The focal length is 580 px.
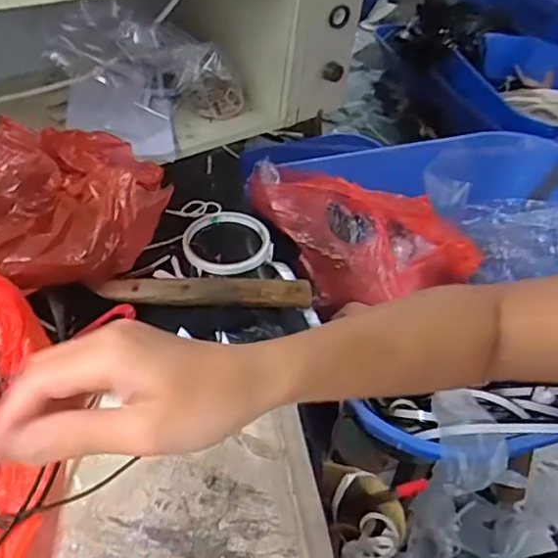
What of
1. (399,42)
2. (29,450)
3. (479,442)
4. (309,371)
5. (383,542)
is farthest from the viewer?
(399,42)

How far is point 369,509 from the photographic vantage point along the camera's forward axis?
0.482 meters

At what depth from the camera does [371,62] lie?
8.094 ft

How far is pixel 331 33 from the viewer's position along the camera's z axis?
0.701 metres

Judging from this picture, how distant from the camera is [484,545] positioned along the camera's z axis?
1060 millimetres

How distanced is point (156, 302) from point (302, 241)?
27.2cm

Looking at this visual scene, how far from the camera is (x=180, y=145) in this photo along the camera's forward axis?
0.684 meters

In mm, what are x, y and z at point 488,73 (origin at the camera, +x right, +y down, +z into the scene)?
(665, -656, 1864)

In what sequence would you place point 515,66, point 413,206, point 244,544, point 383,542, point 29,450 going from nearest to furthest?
point 29,450
point 244,544
point 383,542
point 413,206
point 515,66

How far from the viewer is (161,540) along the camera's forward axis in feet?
1.130

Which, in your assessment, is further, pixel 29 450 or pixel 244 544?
pixel 244 544

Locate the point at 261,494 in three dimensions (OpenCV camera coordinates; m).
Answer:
(-0.012, 0.135, 0.372)

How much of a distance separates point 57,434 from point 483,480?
404 millimetres

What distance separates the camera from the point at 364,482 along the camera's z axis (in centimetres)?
48.0

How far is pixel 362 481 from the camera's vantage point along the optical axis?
480mm

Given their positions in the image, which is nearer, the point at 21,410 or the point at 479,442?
the point at 21,410

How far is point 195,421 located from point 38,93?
62.9 cm

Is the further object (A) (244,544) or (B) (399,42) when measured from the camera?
(B) (399,42)

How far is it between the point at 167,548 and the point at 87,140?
14.91 inches

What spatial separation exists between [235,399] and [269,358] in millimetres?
33

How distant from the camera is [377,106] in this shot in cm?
220.9

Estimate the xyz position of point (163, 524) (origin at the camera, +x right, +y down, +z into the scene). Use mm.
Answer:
(-70, 147, 352)

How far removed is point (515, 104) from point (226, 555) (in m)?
1.772
